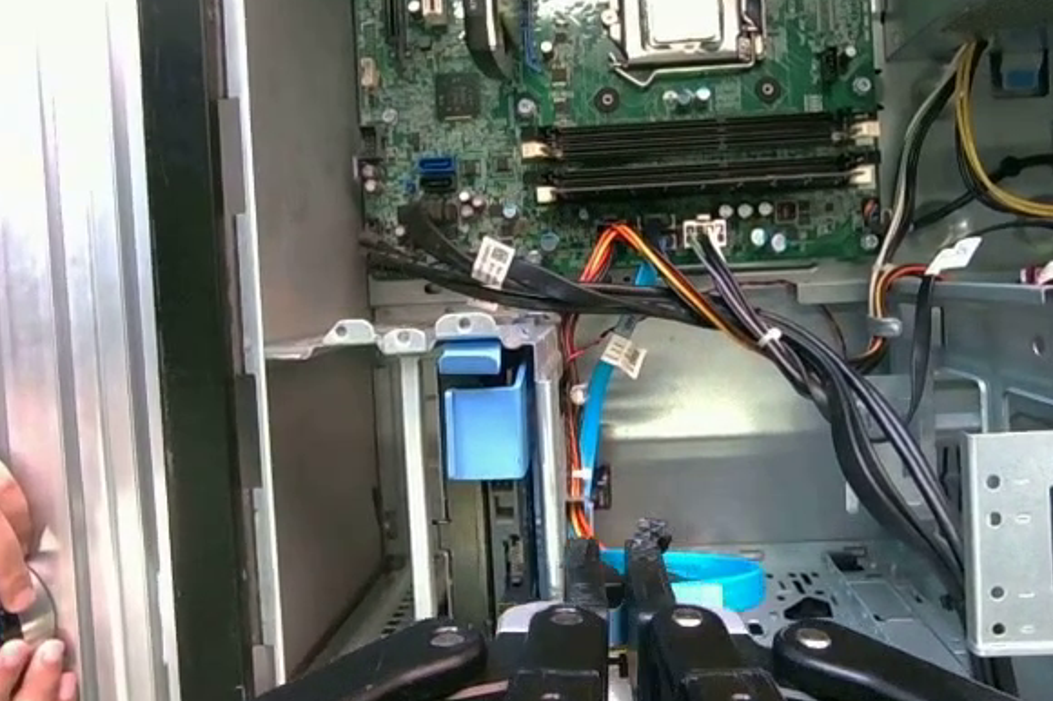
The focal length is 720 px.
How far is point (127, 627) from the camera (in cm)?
38.2
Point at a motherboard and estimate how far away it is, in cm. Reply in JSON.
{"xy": [612, 31], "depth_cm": 33.9}
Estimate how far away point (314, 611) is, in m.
0.27
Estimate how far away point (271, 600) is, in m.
0.20
